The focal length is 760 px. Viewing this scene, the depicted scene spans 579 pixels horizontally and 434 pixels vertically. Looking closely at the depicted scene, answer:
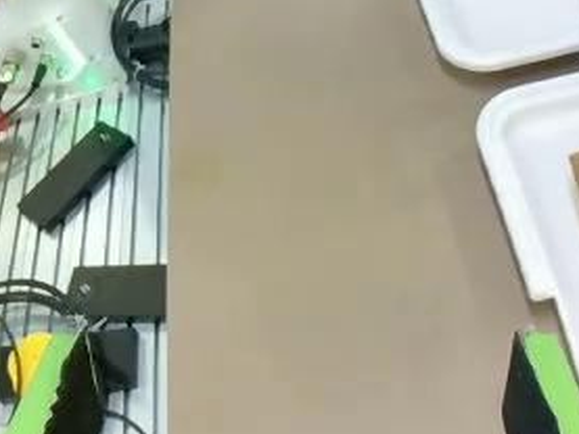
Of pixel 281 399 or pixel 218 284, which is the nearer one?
pixel 281 399

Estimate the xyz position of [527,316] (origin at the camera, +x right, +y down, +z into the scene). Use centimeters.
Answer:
(16.0, 6.9, 49.0)

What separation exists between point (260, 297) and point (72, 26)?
535mm

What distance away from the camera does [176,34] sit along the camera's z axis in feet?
2.460

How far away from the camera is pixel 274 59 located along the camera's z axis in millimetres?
692

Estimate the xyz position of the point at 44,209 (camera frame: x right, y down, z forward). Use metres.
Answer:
(-0.277, -0.005, 0.831)

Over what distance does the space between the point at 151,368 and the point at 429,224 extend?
0.308m

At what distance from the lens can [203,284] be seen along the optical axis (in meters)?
0.569

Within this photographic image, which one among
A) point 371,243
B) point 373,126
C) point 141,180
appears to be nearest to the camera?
point 371,243

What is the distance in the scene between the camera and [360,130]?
618 mm

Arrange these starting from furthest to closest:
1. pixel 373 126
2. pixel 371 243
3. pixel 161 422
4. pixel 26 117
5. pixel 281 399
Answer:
pixel 26 117, pixel 161 422, pixel 373 126, pixel 371 243, pixel 281 399

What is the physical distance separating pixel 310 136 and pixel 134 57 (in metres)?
0.408

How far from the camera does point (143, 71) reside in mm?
922

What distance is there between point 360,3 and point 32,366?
1.547 feet

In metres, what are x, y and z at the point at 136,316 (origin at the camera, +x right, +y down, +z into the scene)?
(-0.148, 0.099, 0.727)

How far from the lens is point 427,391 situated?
1.574 ft

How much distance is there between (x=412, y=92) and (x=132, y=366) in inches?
14.12

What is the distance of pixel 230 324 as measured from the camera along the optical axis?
0.543 metres

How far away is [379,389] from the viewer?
48.8cm

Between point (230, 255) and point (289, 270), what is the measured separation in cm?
5.0

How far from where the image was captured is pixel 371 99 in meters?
0.635

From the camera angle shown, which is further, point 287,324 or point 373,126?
point 373,126
